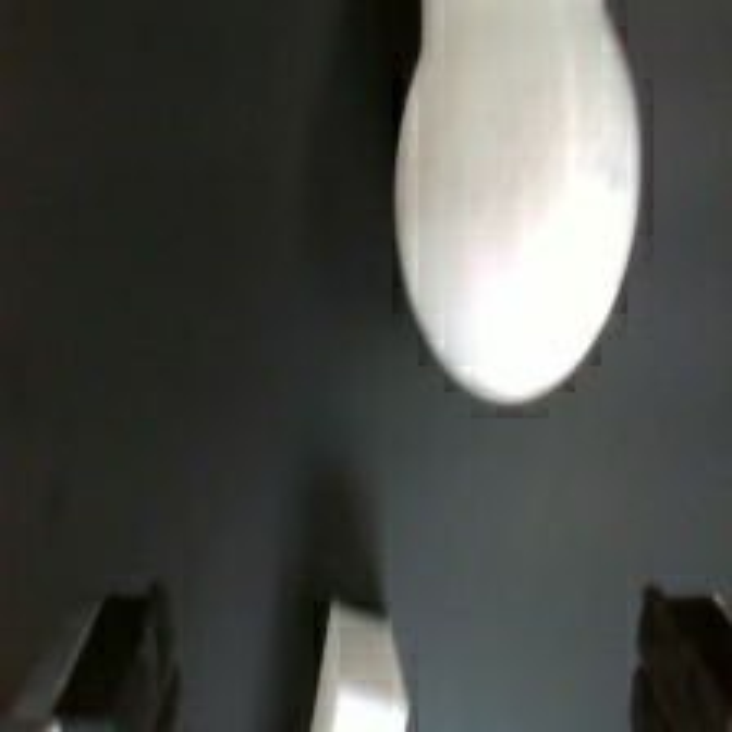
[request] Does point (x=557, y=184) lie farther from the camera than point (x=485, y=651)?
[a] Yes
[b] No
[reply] [b] No
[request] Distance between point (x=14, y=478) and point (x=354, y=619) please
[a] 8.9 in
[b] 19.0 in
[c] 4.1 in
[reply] [c] 4.1 in
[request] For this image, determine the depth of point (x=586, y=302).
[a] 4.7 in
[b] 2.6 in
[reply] [a] 4.7 in
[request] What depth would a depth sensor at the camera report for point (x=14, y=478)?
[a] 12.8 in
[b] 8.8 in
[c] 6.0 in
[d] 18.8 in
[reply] [c] 6.0 in
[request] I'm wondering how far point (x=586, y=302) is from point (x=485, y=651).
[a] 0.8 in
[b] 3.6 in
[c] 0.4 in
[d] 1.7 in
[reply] [b] 3.6 in
